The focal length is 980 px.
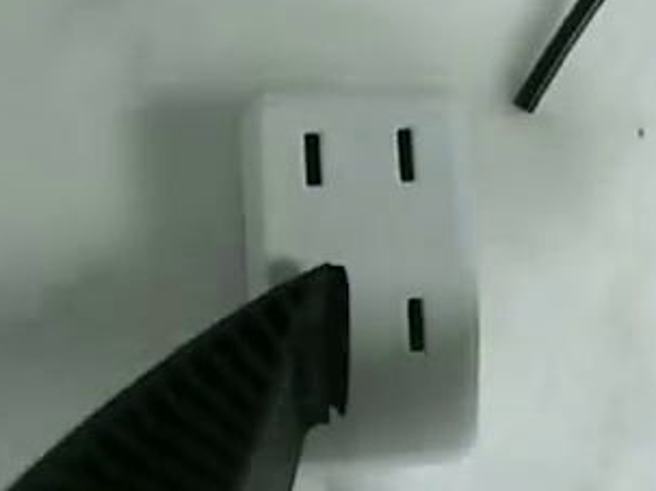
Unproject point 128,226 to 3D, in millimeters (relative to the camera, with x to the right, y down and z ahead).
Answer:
(-28, -3, 141)

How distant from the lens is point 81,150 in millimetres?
140

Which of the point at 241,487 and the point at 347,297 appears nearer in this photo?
the point at 241,487

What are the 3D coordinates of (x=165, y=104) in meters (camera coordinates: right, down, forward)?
(-0.024, -0.020, 0.143)

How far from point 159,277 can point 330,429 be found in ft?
0.106

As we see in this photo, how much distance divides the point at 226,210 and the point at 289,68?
2.4 centimetres

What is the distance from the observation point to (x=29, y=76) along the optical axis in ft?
0.457

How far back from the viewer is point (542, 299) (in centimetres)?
15.4

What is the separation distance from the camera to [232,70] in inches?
5.71

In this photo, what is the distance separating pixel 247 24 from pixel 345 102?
20 mm

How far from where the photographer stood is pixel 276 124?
0.138 m

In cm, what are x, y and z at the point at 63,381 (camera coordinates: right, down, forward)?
(-3.6, 1.8, 13.9)

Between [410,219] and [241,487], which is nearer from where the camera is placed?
[241,487]

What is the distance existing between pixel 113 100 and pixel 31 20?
16 mm

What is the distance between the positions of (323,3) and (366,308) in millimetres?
47

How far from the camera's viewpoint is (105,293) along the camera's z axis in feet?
0.461

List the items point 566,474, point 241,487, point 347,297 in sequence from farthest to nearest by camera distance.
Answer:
point 566,474
point 347,297
point 241,487

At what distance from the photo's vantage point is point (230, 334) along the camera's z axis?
0.114 meters

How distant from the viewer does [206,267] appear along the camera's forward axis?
0.470 ft

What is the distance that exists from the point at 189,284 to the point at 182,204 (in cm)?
1.2

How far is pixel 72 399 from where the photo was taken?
0.457 feet

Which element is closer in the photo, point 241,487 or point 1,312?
point 241,487

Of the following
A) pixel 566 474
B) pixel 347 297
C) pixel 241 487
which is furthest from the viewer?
pixel 566 474
